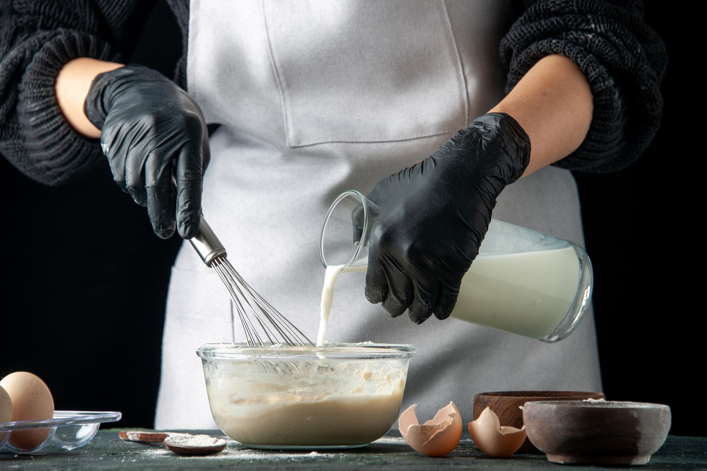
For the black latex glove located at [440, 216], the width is 9.4 centimetres.
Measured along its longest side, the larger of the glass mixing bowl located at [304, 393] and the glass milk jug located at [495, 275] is the glass milk jug.
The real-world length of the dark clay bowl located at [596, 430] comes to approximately 9.7 centimetres.
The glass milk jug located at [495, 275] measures 8.8 centimetres across.
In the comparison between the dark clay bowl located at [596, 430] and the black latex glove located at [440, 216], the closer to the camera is the dark clay bowl.
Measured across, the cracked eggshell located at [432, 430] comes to 4.5 centimetres.
